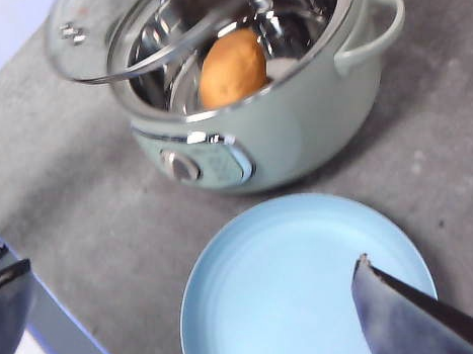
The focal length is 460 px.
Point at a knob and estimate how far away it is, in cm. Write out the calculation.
Position in the image: (179, 165)
Endpoints: (161, 158), (198, 176)
Size in the image = sqrt((198 - 161)^2 + (176 - 158)^2) = 41 px
True size ≈ 3.7 cm
Distance from the camera = focal length * true size / size in the image = 460 * 3.7 / 41 = 41.5 cm
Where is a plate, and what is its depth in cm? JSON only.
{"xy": [271, 337], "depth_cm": 37.4}
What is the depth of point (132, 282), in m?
0.469
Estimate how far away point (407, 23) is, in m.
0.484
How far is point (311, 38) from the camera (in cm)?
46.5
